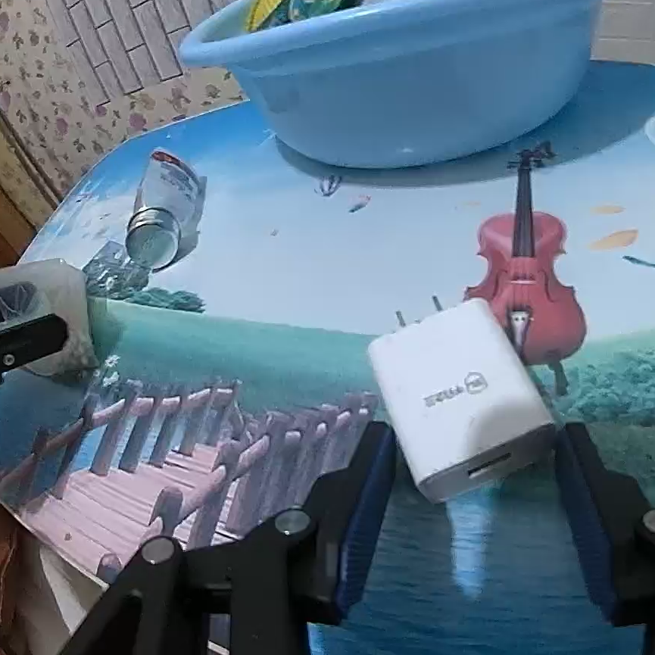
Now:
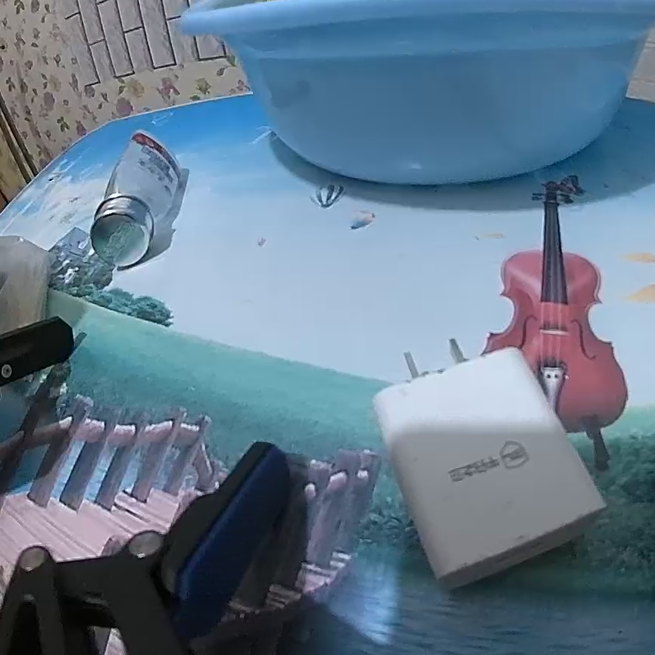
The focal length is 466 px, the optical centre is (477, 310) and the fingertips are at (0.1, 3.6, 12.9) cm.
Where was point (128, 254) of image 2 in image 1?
[160, 257]
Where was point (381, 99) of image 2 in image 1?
[361, 99]
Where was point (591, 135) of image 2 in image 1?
[558, 103]
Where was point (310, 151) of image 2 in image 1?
[310, 148]
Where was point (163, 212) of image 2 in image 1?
[188, 217]
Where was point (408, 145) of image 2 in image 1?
[393, 133]
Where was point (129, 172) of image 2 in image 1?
[152, 186]
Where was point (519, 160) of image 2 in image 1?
[494, 133]
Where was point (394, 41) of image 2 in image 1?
[363, 51]
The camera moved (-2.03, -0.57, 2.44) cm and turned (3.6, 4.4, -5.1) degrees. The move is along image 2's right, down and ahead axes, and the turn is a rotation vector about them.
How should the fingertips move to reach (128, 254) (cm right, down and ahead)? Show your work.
Match in image 1: (160, 257)
Lens distortion: too large to triangulate
Estimated depth ≈ 16.8 cm
Right of the camera ≈ -16.0 cm
Down from the camera ≈ -2.6 cm
Offset = (right, down, depth) - fingertips = (-16.0, -2.6, 16.8) - (0.1, 3.6, 12.9) = (-16.1, -6.2, 3.9) cm
Between the fingers? no
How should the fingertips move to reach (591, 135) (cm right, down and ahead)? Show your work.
Match in image 1: (558, 103)
Lens distortion: significant, but it mostly cancels in the depth
With the camera's turn undone = (558, 103) rotated by (-3.6, -4.4, 5.1) degrees = (536, 145)
Disparity in x = 536 - 591 = -55 px
Pixels from centre = 536 - 477 = 59 px
Depth = (focal length × move right - pixels from centre × move ahead) / disparity = (466 × (-2.03) - 59 × 2.44) / (-55) = (-945.98 - 143.96) / (-55) = -1089.94 / (-55) = 19.8 cm
Right of the camera ≈ 5.2 cm
Down from the camera ≈ -8.0 cm
Offset = (right, down, depth) - fingertips = (5.2, -8.0, 19.8) - (0.1, 3.6, 12.9) = (5.1, -11.6, 6.9) cm
Between the fingers? no
